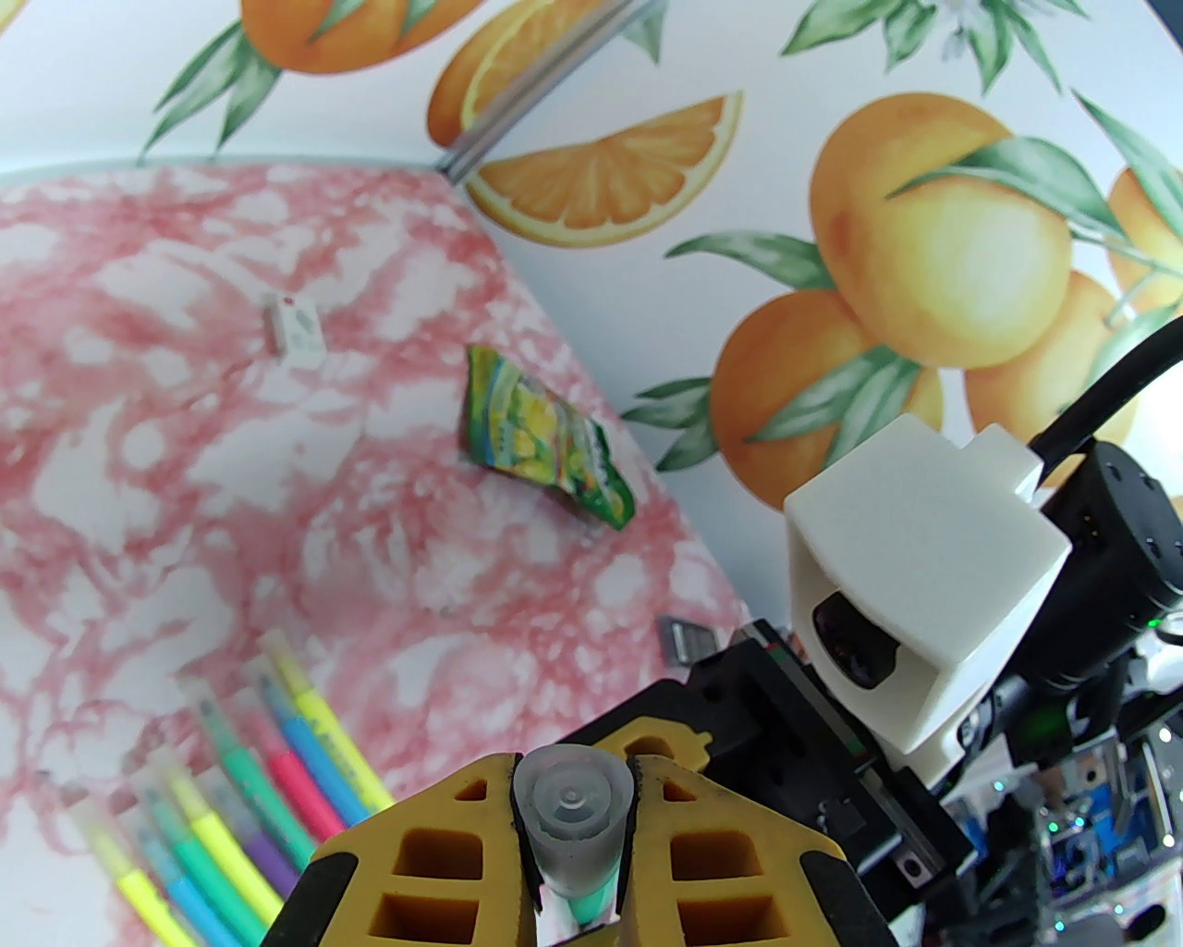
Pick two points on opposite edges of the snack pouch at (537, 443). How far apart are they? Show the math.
Physical span ≈ 17.7 cm
Opposite edges: (468, 395), (634, 510)
Apparent span = √((634 − 468)² + (510 − 395)²) = 202 px
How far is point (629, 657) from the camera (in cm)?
49.0
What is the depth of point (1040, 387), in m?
0.527
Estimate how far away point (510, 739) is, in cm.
36.5
